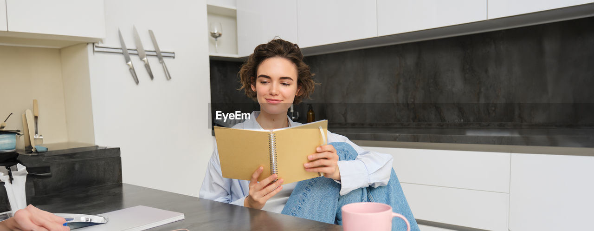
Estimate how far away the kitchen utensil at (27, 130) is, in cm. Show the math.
Edge pixels: (24, 113), (29, 151)
Actual size ≈ 20.3 cm
Size in pixels = sqrt((29 - 24)^2 + (151 - 113)^2) = 38 px
Focal length ≈ 400 px
Distance = focal length * actual size / size in pixels = 400 * 20.3 / 38 = 213.7 cm
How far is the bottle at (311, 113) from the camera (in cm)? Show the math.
Edge pixels: (310, 104), (311, 122)
Actual size ≈ 13.9 cm
Size in pixels = sqrt((311 - 310)^2 + (122 - 104)^2) = 18 px
Distance = focal length * actual size / size in pixels = 400 * 13.9 / 18 = 308.9 cm
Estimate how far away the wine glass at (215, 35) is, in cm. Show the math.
Edge pixels: (213, 22), (217, 52)
Actual size ≈ 21.8 cm
Size in pixels = sqrt((217 - 213)^2 + (52 - 22)^2) = 30 px
Distance = focal length * actual size / size in pixels = 400 * 21.8 / 30 = 290.7 cm
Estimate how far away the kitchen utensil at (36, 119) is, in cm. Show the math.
Edge pixels: (33, 99), (39, 138)
Actual size ≈ 22.0 cm
Size in pixels = sqrt((39 - 33)^2 + (138 - 99)^2) = 39 px
Distance = focal length * actual size / size in pixels = 400 * 22.0 / 39 = 225.6 cm
